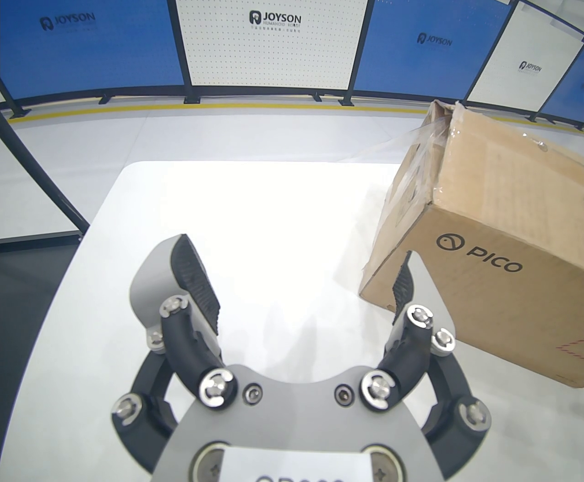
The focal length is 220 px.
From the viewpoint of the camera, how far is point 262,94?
6.590ft

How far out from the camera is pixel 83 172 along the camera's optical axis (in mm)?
1233

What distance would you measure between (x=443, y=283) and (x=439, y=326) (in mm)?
142

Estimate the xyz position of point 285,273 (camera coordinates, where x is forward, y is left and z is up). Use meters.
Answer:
(0.290, 0.009, -0.043)

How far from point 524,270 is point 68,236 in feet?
2.687

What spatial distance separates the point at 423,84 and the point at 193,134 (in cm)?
231.1

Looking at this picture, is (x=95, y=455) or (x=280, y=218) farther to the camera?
(x=280, y=218)

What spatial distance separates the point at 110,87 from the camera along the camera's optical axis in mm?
1690

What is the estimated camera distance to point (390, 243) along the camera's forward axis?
20.6 centimetres

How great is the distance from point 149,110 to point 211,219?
78.89 inches

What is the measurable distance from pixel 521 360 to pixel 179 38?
7.860 ft

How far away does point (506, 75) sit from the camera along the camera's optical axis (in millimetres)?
2087

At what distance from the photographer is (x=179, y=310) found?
7.7 cm

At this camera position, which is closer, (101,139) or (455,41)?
(101,139)

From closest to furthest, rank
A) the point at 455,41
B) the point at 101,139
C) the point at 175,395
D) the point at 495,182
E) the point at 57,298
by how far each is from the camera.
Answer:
the point at 495,182 < the point at 175,395 < the point at 57,298 < the point at 101,139 < the point at 455,41

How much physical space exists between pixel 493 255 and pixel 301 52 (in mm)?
2312

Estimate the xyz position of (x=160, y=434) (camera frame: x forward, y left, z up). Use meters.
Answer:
(0.061, 0.039, -0.057)

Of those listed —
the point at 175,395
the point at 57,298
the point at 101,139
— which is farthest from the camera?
the point at 101,139

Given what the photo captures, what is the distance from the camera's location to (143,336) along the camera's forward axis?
229mm

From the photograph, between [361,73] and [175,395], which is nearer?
[175,395]

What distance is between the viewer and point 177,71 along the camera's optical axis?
1708 mm

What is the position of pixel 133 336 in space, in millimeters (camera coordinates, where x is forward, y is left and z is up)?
(228, 169, -101)

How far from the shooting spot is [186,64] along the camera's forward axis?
169.1 cm
